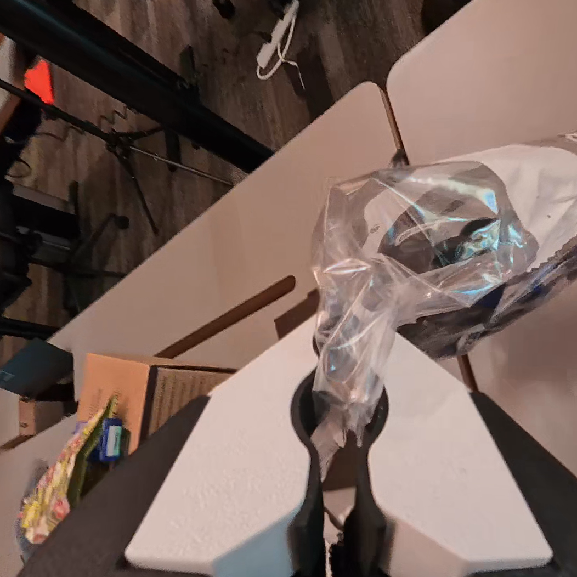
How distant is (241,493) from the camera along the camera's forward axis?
70mm

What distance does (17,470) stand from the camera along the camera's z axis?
3.045ft

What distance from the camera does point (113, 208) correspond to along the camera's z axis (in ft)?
8.75

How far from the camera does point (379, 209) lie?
0.11 m

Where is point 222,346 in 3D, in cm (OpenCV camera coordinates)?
(-7.7, 7.7, 56.1)

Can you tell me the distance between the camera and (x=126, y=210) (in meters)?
2.55

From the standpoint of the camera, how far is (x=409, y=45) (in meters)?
1.47

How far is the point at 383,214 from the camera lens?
0.11m

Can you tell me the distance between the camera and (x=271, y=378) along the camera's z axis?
0.324ft

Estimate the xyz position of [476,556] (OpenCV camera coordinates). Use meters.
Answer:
(0.027, 0.039, 0.055)

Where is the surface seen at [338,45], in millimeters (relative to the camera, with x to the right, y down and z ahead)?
(196, -829, 1690)

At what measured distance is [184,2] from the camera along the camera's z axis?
2.58 meters
